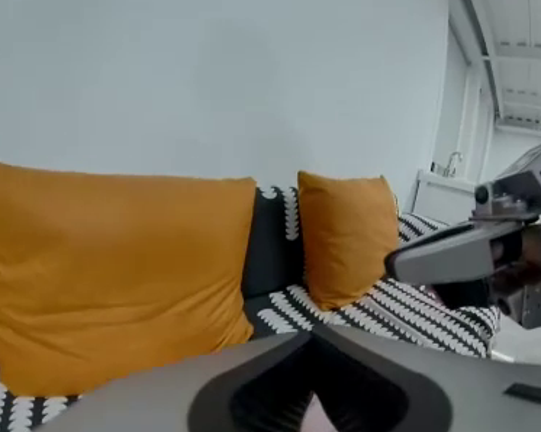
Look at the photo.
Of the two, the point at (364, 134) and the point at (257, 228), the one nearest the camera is the point at (257, 228).
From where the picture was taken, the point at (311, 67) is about 63.3 cm away.
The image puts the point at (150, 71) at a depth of 43.5 cm.
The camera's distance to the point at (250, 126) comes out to 59.7 cm.
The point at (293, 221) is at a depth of 56.9 cm.
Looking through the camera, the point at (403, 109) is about 94.3 cm away.
